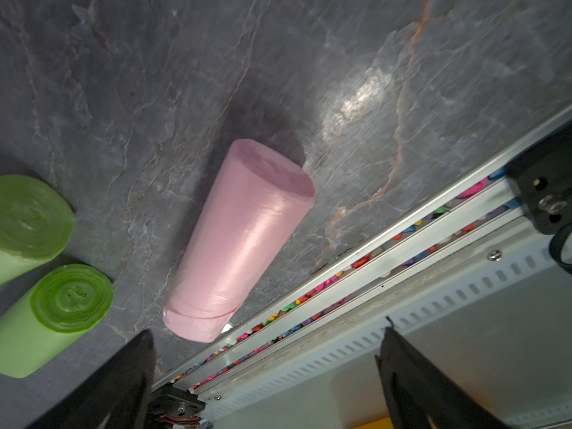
**Question:** Seen from the camera, does reaching the green roll seen at [67, 302] from its right put the hand between the pink trash-bag roll seen at [260, 200] and the green roll seen at [67, 302]?
a. no b. yes
**Answer:** b.

**Question:** Suppose a depth-based mist overlay is applied to the picture. Which of the pink trash-bag roll seen at [260, 200] or the green roll seen at [67, 302] would be hidden less by the mist?
a. the pink trash-bag roll b. the green roll
**Answer:** a.

**Question:** For a time-of-flight sensor at the lens, would the pink trash-bag roll seen at [260, 200] or the green roll seen at [67, 302] return its echo later? Choose the green roll seen at [67, 302] or the pink trash-bag roll seen at [260, 200].
a. the green roll b. the pink trash-bag roll
**Answer:** a.

**Question:** Would the green roll seen at [67, 302] mostly fit inside a crop of the image's right half?
a. no b. yes
**Answer:** a.

